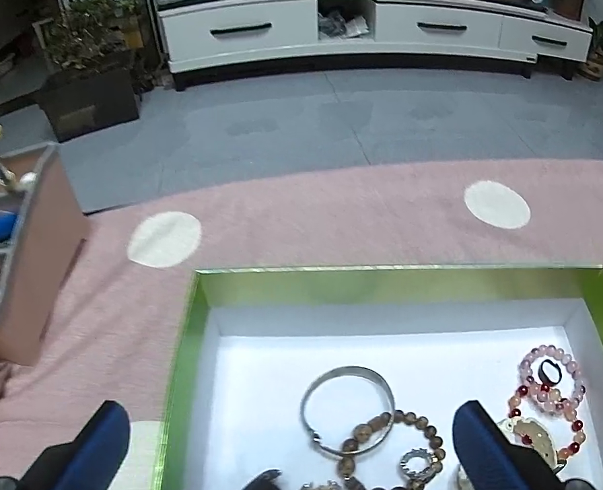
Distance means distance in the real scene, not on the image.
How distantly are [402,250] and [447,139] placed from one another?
3.599 ft

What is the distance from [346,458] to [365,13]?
5.737 feet

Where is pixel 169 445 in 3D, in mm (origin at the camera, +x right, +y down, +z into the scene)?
(-62, 93, 172)

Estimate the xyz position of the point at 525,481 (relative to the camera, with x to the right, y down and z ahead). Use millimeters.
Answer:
(48, 49, 68)

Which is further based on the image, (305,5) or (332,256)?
(305,5)

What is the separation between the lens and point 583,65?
177.3 centimetres

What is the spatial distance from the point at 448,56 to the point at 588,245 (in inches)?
63.80

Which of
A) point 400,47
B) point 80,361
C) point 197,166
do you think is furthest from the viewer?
point 400,47

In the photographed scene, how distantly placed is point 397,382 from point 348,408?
0.123 feet

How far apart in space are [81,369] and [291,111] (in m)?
1.30

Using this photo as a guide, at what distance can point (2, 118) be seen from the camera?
1762mm

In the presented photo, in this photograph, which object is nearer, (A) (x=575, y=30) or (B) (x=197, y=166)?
(B) (x=197, y=166)

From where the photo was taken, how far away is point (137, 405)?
0.825 ft

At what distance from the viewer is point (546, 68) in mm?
1850

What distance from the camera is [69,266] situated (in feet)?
1.13

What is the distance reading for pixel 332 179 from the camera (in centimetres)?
40.6

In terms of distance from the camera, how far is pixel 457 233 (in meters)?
0.36

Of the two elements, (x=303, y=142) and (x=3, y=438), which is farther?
(x=303, y=142)

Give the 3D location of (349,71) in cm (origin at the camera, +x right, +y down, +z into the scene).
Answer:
(21.0, -75.6, 168.1)

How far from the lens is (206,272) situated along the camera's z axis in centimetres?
23.7

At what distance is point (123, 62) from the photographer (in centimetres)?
137.1

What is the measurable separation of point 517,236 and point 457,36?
158.1 cm

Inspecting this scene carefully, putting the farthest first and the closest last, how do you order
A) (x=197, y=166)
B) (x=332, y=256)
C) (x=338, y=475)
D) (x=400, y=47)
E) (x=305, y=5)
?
(x=400, y=47), (x=305, y=5), (x=197, y=166), (x=332, y=256), (x=338, y=475)
